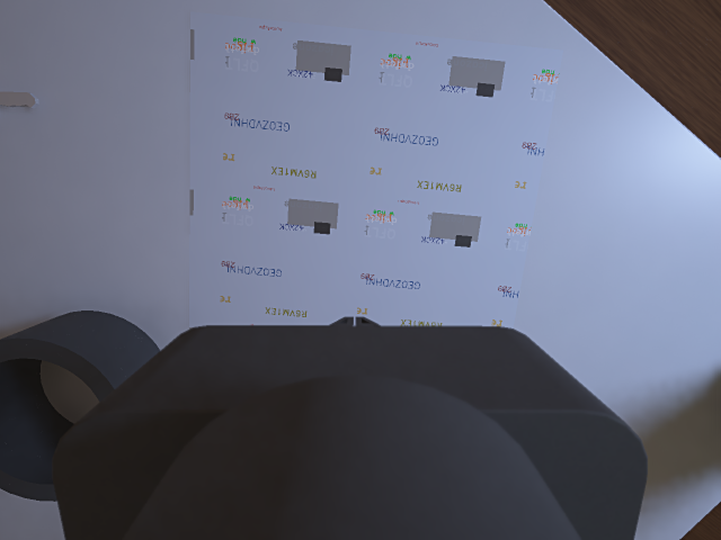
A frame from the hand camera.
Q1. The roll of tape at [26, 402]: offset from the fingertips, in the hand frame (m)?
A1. 0.210m to the left, then 0.078m down, then 0.064m forward

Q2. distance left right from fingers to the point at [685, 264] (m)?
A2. 0.209m to the right

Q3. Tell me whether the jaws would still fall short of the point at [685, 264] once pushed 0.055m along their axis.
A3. yes

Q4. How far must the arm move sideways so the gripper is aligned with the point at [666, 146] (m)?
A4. 0.185m to the right

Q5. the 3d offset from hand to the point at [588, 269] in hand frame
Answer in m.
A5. 0.148m to the right, then 0.005m up, then 0.076m forward

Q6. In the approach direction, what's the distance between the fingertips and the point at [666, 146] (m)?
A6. 0.078m

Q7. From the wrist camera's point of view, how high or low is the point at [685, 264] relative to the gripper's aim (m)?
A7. 0.008m up

